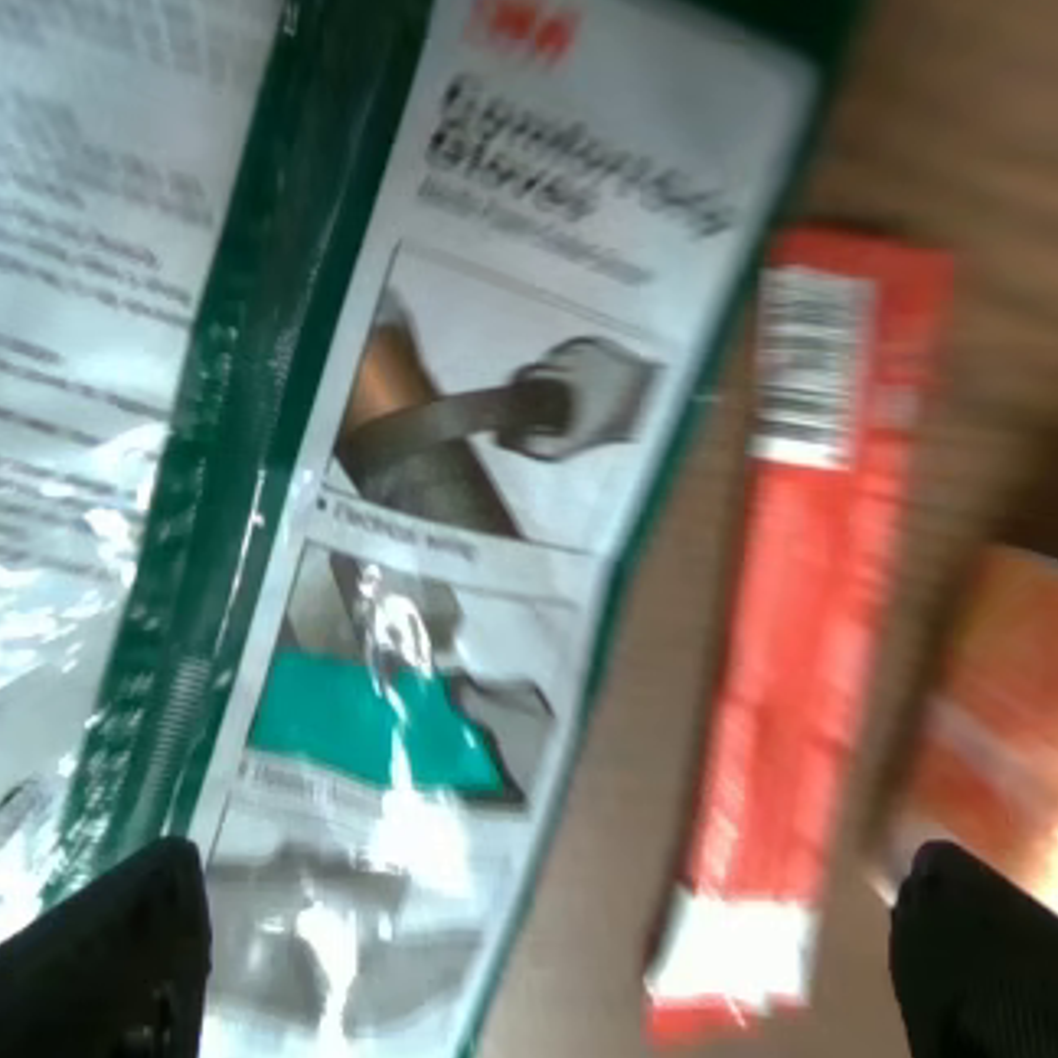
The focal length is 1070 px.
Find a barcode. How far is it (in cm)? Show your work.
Position in the image: (814, 305)
Edge pixels: (792, 463), (820, 272)
Size in pixels = √((820 − 792)² + (463 − 272)²) = 193 px
True size ≈ 3.3 cm
Depth = focal length × true size / size in pixels = 1070 × 3.3 / 193 = 18.3 cm
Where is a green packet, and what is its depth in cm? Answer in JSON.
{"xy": [315, 200], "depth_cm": 15.5}
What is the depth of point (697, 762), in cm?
20.4
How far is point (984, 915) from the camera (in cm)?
7.8
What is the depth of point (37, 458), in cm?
16.1
